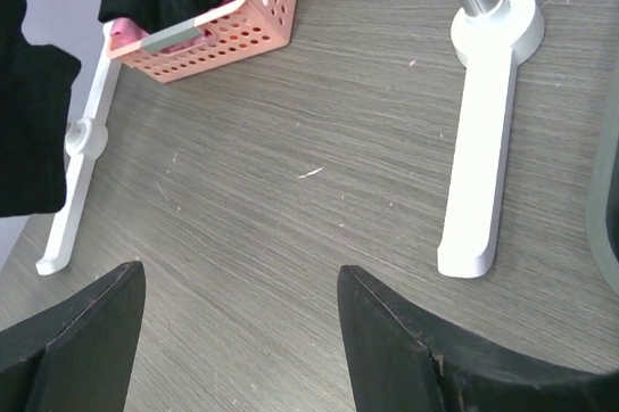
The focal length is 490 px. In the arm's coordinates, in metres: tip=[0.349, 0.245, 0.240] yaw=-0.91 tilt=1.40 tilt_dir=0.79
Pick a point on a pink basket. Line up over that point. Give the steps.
Pink basket: at (245, 27)
Going straight down, the gripper lands at: (451, 377)
Offset right in the picture ≈ -0.115 m
Offset up in the picture ≈ 0.334 m
Picture right, in the arm's axes = (cos(yaw), sin(yaw)) = (cos(-0.91), sin(-0.91)) = (0.614, -0.790)
Picture up, in the arm's axes = (-sin(yaw), cos(yaw)) = (0.790, 0.614)
Move = offset right × picture right + offset up × picture up = -0.115 × (0.614, -0.790) + 0.334 × (0.790, 0.614) = (0.193, 0.296) m
Goal = tip + move = (0.349, 0.245) + (0.193, 0.296) = (0.542, 0.541) m
Distance to move = √(0.193² + 0.296²) = 0.353 m
Lined up before moving (within 0.02 m)? 0.353 ≥ 0.02, so no
